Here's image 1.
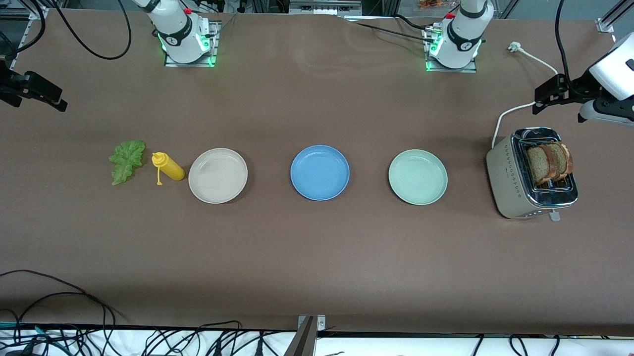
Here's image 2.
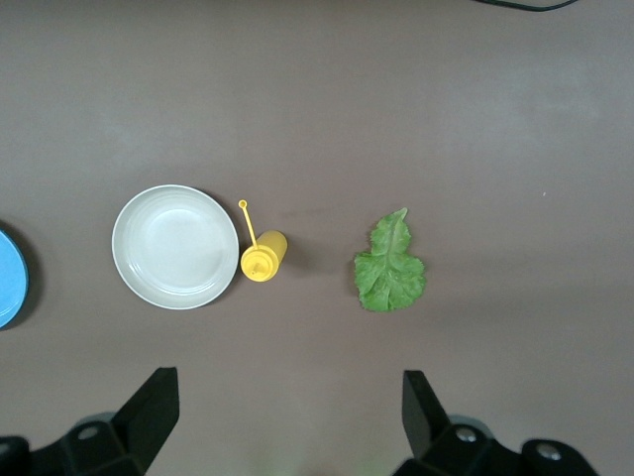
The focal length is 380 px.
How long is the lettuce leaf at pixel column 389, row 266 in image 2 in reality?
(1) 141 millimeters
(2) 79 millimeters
(1) 141 millimeters
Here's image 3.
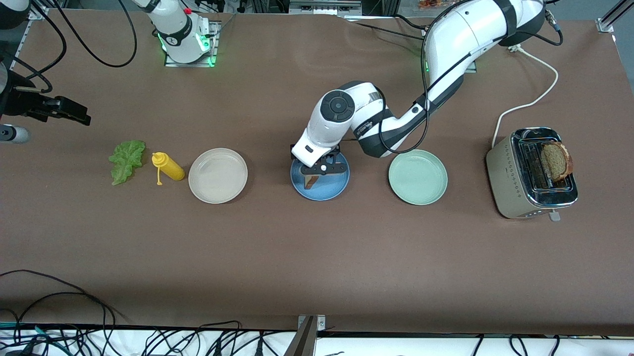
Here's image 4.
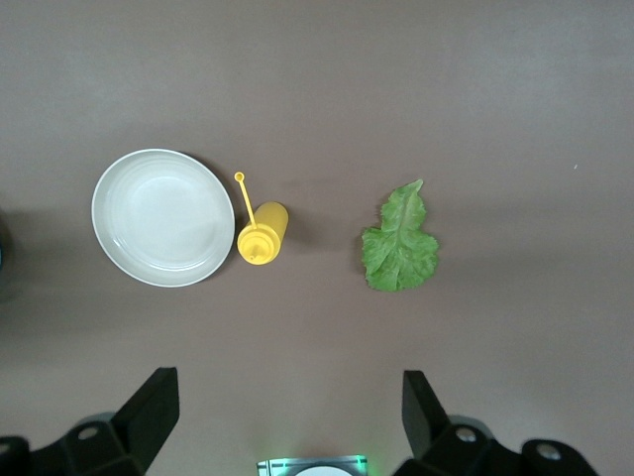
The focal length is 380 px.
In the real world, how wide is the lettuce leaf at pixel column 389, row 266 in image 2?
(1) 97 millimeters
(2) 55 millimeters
(1) 97 millimeters
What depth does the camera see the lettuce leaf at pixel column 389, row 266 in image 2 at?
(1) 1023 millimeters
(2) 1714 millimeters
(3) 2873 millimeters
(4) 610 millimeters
(4) 610 millimeters
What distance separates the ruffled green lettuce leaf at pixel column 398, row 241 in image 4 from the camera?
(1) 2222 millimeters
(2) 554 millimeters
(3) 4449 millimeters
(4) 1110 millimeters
(2) 554 millimeters
